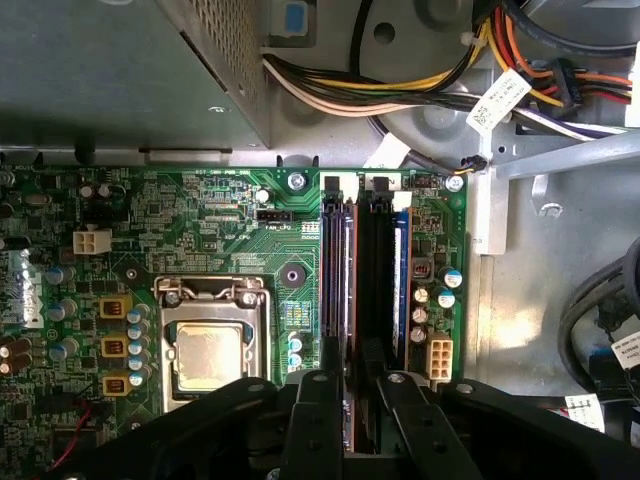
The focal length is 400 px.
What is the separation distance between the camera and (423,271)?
0.178 m

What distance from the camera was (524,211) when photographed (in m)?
0.199

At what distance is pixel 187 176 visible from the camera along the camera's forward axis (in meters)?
0.179

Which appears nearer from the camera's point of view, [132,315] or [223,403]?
[223,403]

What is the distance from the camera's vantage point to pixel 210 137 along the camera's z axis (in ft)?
0.509

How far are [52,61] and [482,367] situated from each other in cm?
21.2

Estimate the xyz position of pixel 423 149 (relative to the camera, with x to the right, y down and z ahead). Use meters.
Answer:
(0.049, -0.045, 0.188)

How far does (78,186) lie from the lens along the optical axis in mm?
179

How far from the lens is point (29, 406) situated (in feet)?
0.615

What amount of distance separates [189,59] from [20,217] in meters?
0.156

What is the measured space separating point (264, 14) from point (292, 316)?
0.134m

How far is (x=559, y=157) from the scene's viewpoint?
13.5 centimetres

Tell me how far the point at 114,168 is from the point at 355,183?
0.358 ft

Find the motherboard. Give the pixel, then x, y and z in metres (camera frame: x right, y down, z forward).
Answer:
[231, 260], at (-0.041, 0.007, 0.182)

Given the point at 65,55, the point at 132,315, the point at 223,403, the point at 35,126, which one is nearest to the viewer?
the point at 65,55

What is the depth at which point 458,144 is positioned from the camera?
189 mm

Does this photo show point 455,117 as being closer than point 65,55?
No

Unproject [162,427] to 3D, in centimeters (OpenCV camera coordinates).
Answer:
(-3.6, 4.1, 8.9)
